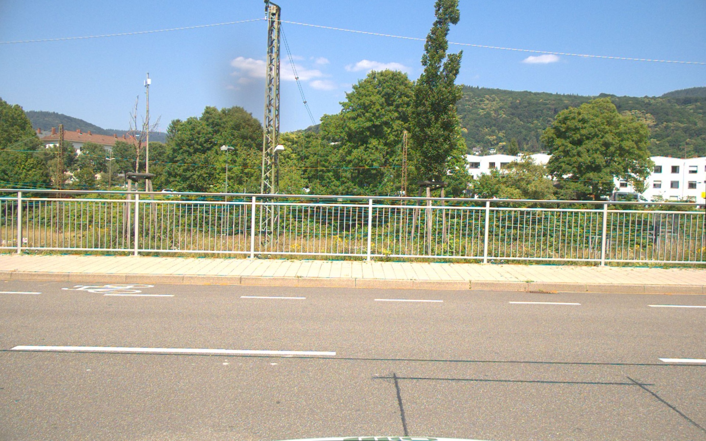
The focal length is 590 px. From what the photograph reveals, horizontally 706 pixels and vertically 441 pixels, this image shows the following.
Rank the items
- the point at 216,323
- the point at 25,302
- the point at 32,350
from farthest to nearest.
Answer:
the point at 25,302 > the point at 216,323 > the point at 32,350

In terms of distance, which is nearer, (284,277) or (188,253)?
(284,277)

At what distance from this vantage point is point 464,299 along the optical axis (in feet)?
27.7

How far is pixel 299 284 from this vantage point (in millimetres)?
9566

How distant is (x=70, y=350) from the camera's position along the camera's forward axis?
208 inches

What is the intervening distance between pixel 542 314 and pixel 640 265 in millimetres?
5371

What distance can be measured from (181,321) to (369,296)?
289 cm

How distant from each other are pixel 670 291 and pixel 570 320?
379cm

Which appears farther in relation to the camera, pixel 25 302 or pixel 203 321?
pixel 25 302

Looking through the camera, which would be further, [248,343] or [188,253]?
[188,253]

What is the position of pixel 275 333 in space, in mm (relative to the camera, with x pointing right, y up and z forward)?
(-828, -1115, 5933)

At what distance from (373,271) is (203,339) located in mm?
4988

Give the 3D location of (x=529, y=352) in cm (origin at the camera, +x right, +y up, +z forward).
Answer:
(152, -116, 528)

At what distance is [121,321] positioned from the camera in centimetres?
646

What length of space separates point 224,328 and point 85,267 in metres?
5.45

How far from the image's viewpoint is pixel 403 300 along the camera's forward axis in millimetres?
8322

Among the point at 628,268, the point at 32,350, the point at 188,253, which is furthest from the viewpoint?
the point at 188,253

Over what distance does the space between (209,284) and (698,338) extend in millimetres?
6770

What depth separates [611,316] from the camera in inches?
288

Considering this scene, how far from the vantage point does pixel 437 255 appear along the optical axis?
13.3 m

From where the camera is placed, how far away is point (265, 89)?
87.9 ft

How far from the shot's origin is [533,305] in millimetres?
8130

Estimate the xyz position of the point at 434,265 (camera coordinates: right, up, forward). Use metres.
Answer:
(1.45, -0.89, 11.36)
